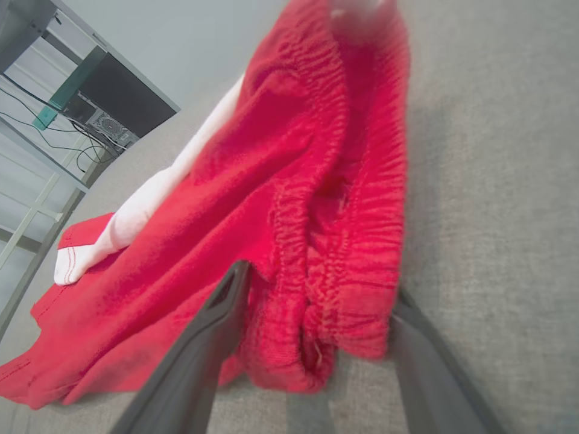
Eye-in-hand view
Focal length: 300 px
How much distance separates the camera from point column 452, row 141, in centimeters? around 10.8cm
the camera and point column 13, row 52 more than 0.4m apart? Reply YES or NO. YES
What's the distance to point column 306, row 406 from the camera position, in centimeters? around 9.3cm
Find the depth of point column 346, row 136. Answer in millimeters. around 94mm
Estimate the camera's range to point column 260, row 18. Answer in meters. around 0.554m
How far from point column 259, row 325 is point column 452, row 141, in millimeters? around 96mm
